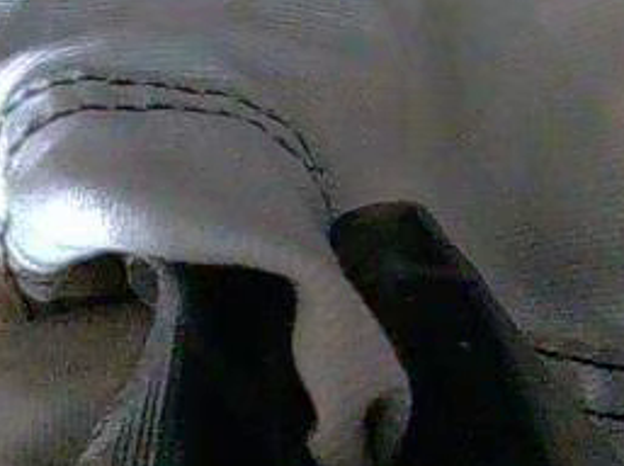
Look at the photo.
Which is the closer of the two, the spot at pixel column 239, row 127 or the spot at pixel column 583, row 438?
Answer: The spot at pixel column 583, row 438.
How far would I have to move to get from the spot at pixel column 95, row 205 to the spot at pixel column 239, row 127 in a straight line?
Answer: 0.7 in.
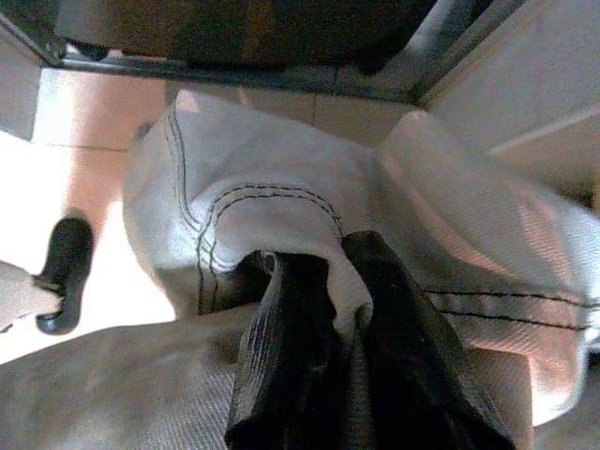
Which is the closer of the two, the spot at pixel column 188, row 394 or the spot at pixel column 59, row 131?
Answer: The spot at pixel column 188, row 394.
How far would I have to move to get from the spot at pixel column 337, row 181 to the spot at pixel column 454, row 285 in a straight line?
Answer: 1.8 in.
